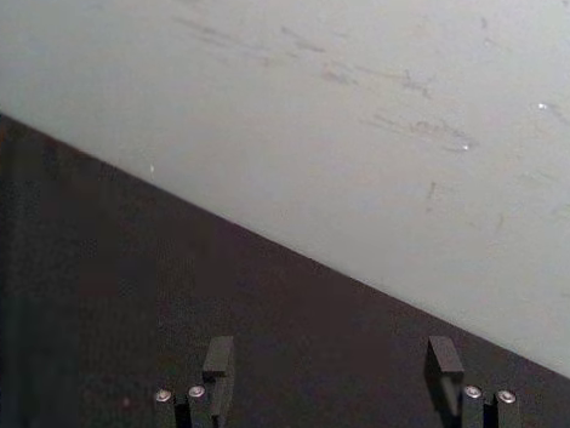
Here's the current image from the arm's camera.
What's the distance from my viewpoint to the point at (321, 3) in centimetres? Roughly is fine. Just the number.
37
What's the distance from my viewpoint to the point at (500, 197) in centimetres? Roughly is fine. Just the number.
38
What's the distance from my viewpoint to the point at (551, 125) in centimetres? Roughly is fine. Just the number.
35
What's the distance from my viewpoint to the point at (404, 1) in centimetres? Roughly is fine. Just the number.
35
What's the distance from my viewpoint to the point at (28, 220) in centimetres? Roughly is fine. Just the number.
37
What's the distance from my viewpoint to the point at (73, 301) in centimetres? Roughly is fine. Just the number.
32
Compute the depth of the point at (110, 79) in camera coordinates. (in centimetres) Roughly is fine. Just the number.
46
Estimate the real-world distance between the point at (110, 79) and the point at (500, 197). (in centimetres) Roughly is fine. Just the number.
37
